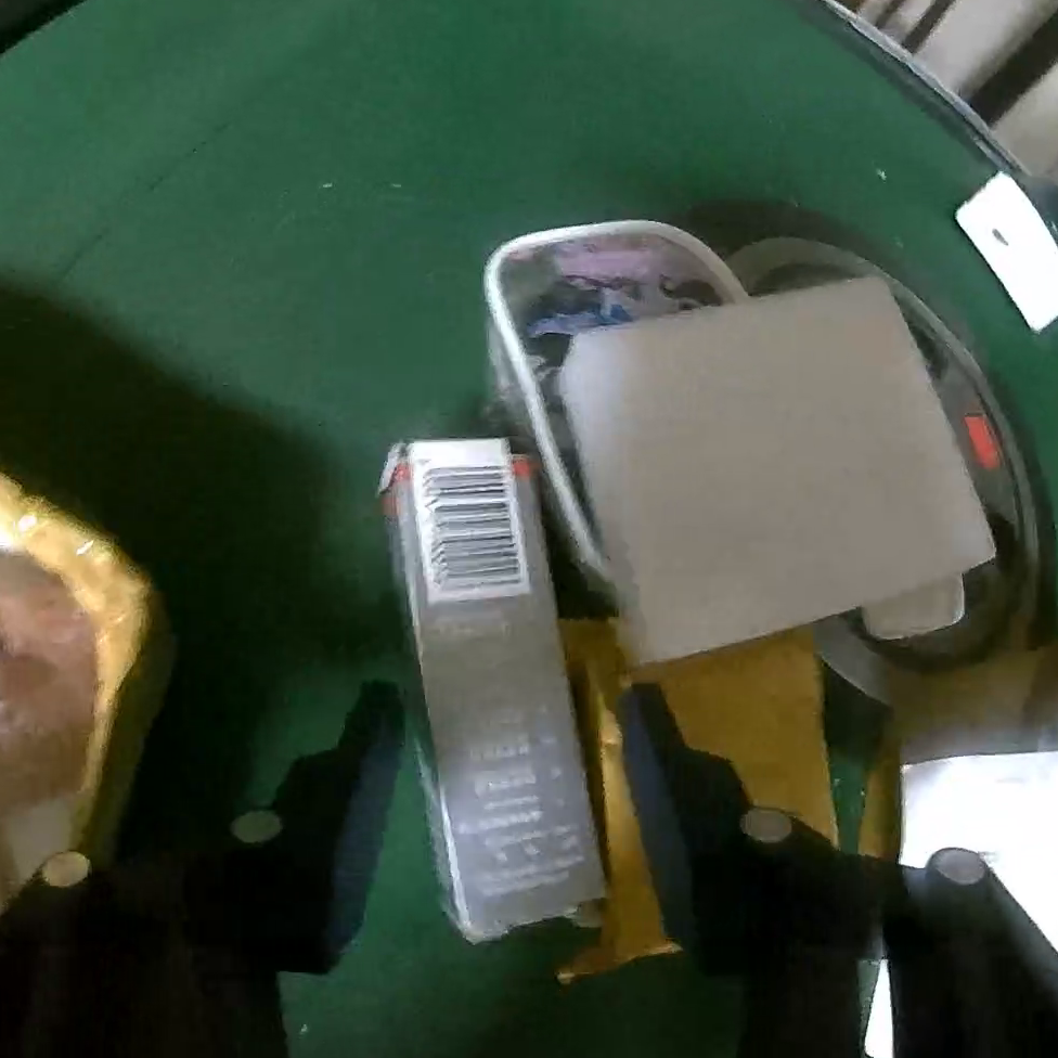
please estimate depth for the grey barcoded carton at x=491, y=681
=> approx. 11.1 cm
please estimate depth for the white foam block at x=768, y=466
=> approx. 11.7 cm
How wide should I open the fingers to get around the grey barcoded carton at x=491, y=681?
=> approx. 2.5 cm
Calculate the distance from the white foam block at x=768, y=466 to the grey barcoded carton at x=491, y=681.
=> approx. 6.3 cm
